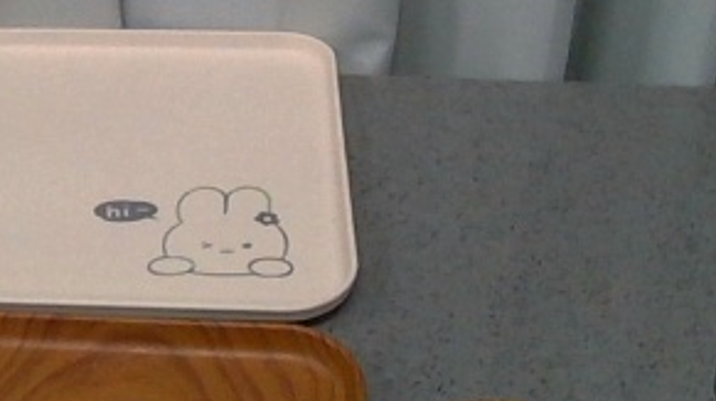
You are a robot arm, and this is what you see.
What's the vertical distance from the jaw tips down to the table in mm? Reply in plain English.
I'd estimate 229 mm.
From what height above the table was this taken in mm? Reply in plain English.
It's 301 mm up.
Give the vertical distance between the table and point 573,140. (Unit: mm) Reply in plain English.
Its height is 0 mm.
